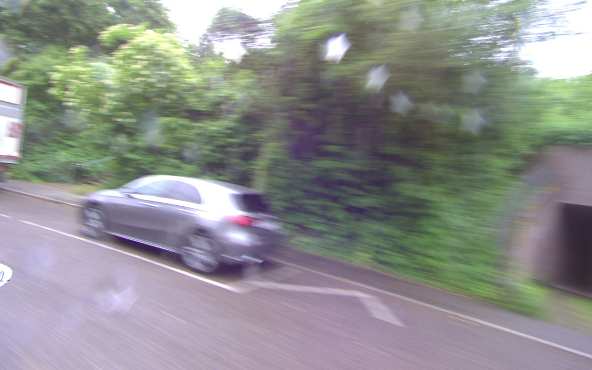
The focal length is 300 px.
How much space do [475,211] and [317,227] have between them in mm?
5036

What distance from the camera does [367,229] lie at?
756 cm

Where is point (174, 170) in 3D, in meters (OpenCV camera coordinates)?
(-4.18, -0.76, 10.36)

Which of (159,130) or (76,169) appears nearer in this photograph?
(159,130)

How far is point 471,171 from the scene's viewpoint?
763 cm

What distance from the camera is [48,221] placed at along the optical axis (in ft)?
22.6

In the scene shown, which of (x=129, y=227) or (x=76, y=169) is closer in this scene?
(x=129, y=227)

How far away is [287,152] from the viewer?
894 centimetres

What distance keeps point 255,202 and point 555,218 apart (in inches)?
549

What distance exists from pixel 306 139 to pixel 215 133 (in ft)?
11.1

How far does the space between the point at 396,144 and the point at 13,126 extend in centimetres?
1164

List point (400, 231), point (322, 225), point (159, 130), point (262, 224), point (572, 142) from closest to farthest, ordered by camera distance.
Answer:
point (262, 224)
point (400, 231)
point (322, 225)
point (159, 130)
point (572, 142)

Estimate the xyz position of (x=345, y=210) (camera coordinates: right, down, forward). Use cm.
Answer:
(148, 50, 937)

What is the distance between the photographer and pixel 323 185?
836 cm

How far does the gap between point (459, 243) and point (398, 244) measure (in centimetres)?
133

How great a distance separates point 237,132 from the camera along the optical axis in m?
9.79

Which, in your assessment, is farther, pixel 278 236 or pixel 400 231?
pixel 400 231

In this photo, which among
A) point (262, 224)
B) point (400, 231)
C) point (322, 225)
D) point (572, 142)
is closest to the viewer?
point (262, 224)

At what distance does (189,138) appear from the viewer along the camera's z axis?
1002 cm

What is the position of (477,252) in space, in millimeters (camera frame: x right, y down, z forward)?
(4418, 1401, 7480)

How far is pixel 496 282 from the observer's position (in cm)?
597

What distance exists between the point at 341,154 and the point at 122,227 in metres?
5.21

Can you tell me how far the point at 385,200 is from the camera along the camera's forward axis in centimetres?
788
